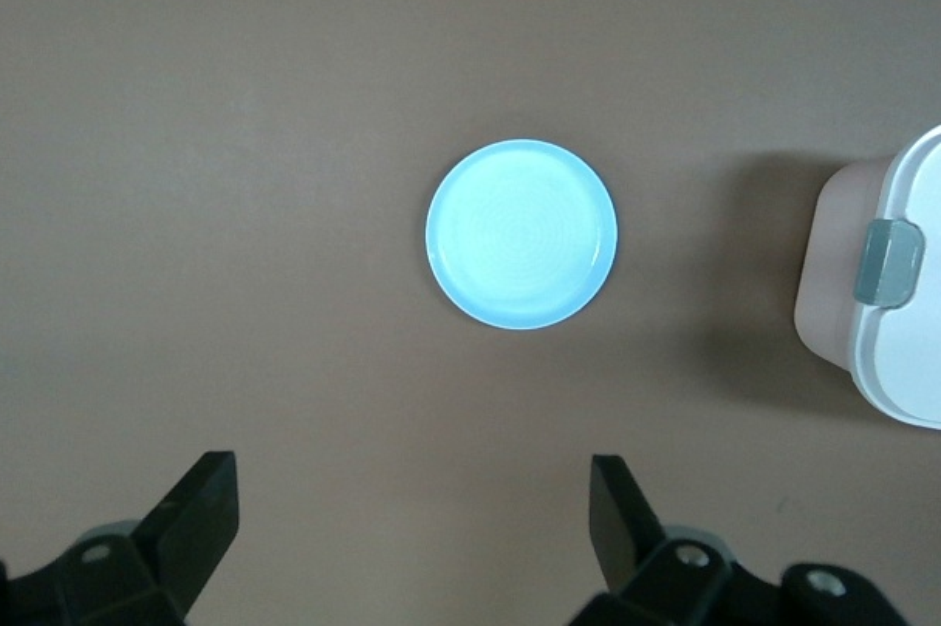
Query: Aligning with the white container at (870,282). Lateral correction? Vertical correction? In millimetres, please. A rough figure will do. Reply in plain English.
Result: Relative to where the gripper currently aims, the white container lies 327 mm right and 22 mm up.
Query: If the gripper moves 100 mm in the direction it points, is it still short of the white container, or not? Yes or no?
Result: Yes.
